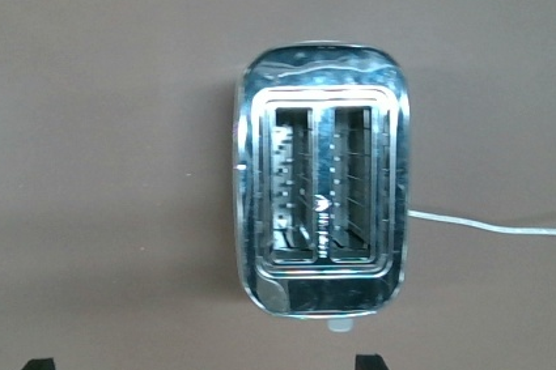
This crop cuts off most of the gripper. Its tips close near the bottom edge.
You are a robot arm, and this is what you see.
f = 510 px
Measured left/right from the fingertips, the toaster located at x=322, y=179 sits 9 cm to the right.
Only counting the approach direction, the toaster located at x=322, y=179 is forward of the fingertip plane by 29 cm.
